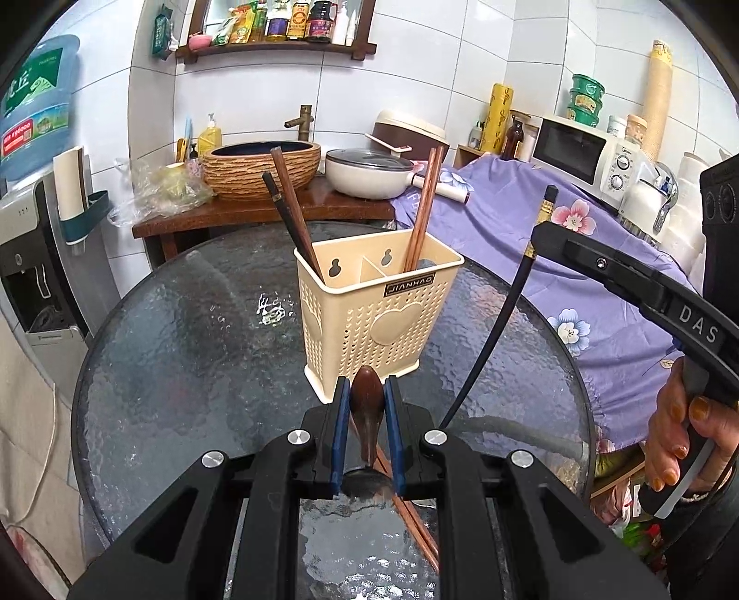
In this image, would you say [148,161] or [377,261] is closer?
[377,261]

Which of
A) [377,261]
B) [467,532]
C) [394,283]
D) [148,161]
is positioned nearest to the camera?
[467,532]

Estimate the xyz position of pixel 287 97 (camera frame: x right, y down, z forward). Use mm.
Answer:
(-318, -839, 848)

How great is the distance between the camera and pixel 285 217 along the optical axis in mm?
204

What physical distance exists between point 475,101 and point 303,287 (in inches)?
55.34

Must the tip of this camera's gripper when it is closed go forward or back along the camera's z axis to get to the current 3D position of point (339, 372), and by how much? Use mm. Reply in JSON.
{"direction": "forward", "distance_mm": 136}

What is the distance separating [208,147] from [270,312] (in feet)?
2.842

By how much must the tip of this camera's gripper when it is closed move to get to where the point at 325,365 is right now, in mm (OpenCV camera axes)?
(-39, 15, 123)

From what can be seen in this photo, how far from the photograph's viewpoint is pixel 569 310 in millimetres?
633

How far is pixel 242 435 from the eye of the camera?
0.813 feet

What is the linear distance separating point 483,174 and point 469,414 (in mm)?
1026

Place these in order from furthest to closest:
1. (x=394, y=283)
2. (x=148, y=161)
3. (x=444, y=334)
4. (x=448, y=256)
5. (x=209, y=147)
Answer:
(x=209, y=147) > (x=148, y=161) > (x=444, y=334) > (x=448, y=256) > (x=394, y=283)

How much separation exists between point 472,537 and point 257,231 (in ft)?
2.164

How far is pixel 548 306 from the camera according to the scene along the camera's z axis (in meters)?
0.678

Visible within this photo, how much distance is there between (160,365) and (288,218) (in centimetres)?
26.3

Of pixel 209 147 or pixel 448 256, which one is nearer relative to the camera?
pixel 448 256

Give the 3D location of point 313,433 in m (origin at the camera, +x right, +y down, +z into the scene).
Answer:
(-0.018, 0.040, 0.084)

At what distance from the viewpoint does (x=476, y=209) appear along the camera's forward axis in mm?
799

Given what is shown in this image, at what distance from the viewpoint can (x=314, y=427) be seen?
3.45 inches

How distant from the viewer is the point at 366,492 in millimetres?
223

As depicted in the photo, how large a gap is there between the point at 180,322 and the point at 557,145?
1.255m

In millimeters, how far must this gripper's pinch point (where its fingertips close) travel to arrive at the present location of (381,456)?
160

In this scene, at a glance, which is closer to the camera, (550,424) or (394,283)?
(394,283)

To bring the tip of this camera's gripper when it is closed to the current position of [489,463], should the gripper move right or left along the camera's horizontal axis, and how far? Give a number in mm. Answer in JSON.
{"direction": "right", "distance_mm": 35}

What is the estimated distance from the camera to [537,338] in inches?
16.97

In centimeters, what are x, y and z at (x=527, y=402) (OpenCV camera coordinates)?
(21.3, 12.3, 32.4)

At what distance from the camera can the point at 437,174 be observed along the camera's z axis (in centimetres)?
27.7
